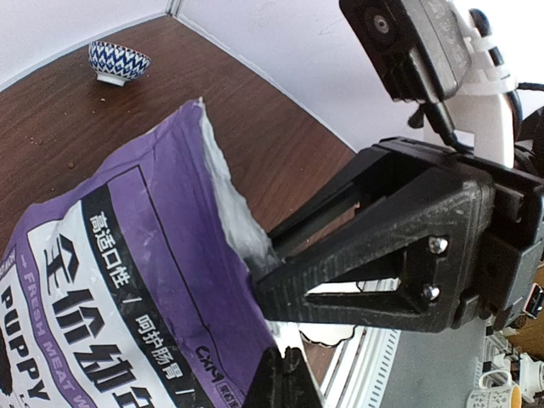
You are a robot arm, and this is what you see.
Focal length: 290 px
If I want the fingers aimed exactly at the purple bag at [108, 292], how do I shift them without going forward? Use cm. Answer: Just 8 cm to the left and 1 cm up.
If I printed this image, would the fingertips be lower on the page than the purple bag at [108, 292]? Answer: Yes.
